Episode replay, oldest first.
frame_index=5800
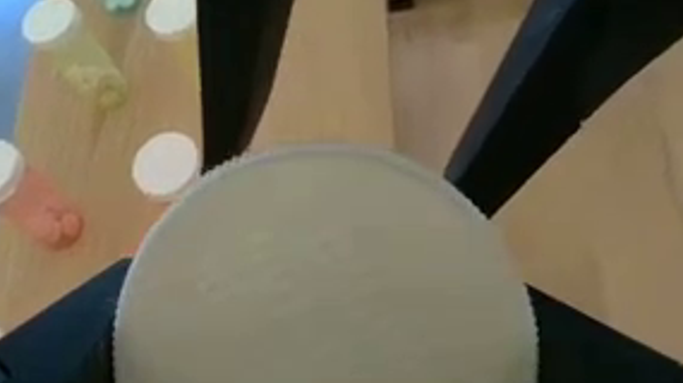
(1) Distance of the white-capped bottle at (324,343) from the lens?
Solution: 0.095 m
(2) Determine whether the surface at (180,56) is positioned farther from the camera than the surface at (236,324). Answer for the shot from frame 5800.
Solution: Yep
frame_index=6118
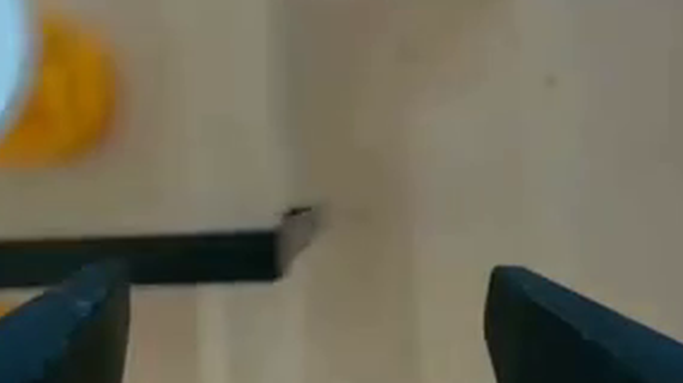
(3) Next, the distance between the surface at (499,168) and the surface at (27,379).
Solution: 0.286 m
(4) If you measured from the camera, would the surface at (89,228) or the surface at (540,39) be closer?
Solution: The surface at (89,228)
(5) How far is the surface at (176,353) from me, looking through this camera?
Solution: 0.337 m
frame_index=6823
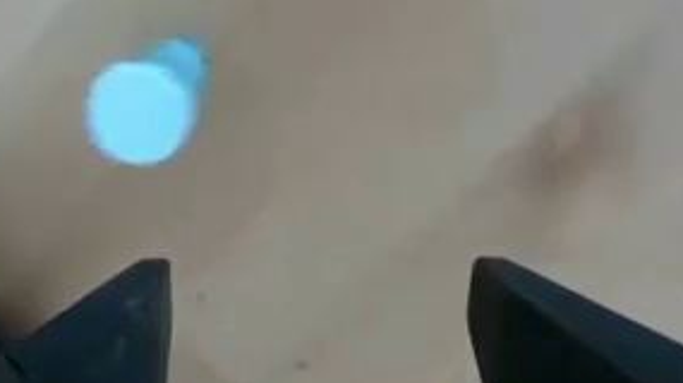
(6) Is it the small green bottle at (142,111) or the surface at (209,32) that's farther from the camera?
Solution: The surface at (209,32)
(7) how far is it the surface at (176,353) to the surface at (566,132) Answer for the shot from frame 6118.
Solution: 0.191 m
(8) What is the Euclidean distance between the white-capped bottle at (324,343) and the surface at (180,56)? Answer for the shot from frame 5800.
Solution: 0.259 m
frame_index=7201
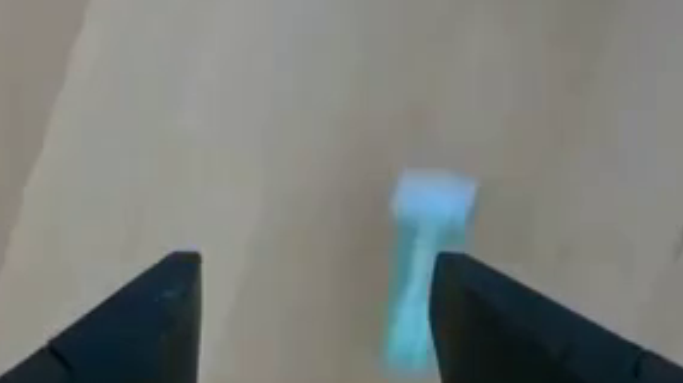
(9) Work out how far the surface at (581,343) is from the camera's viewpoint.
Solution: 0.082 m
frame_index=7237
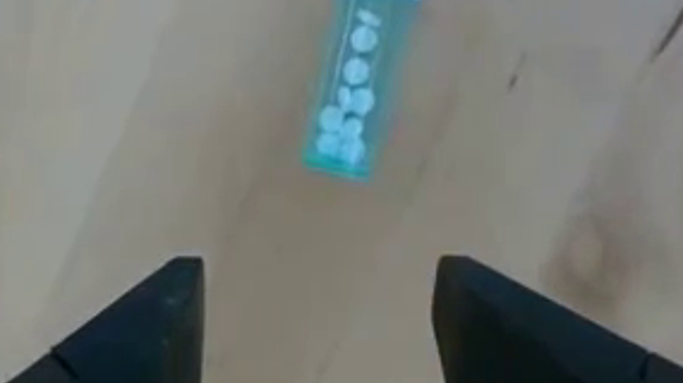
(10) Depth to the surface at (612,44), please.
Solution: 0.251 m
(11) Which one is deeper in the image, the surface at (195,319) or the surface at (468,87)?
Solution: The surface at (468,87)
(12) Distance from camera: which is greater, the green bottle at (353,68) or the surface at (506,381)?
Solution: The green bottle at (353,68)
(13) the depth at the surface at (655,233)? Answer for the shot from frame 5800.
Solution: 0.451 m
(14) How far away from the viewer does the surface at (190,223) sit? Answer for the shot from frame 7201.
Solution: 0.296 m
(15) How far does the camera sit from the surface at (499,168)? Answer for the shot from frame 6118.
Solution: 0.336 m
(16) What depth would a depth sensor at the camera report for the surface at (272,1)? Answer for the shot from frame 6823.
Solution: 0.248 m
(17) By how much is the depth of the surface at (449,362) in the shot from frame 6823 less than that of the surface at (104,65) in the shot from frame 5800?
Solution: 0.063 m
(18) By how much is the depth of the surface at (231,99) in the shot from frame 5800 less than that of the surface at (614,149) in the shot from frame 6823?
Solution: 0.137 m
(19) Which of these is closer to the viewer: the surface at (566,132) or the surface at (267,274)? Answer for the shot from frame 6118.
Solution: The surface at (267,274)
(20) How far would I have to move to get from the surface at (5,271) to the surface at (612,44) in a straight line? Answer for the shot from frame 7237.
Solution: 0.209 m
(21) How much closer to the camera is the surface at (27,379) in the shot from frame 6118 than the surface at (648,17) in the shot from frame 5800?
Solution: 0.053 m
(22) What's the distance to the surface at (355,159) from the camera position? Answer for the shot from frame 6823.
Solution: 0.269 m
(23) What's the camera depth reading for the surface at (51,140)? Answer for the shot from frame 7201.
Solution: 0.297 m
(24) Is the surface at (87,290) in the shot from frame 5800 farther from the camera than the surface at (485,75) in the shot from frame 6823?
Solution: Nope
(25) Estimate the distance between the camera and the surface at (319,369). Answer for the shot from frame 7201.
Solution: 0.295 m
